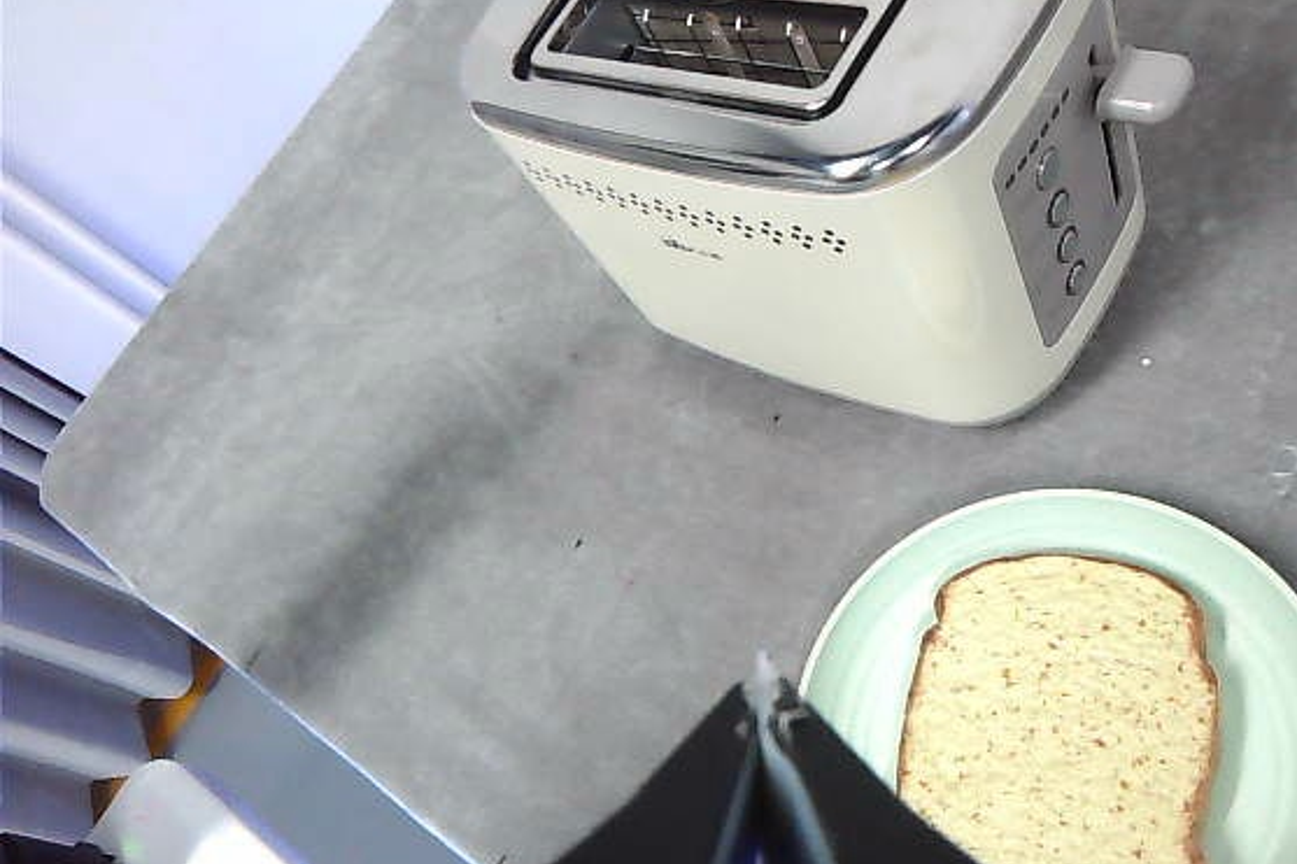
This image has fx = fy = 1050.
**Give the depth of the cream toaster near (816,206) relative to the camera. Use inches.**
14.1 inches

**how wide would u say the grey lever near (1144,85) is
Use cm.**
2.8 centimeters

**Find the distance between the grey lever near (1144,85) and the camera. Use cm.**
37.1 centimeters

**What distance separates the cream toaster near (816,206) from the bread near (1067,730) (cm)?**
20.9 centimeters

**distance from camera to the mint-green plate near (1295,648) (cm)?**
37.5 centimeters

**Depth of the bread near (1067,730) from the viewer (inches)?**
15.2 inches

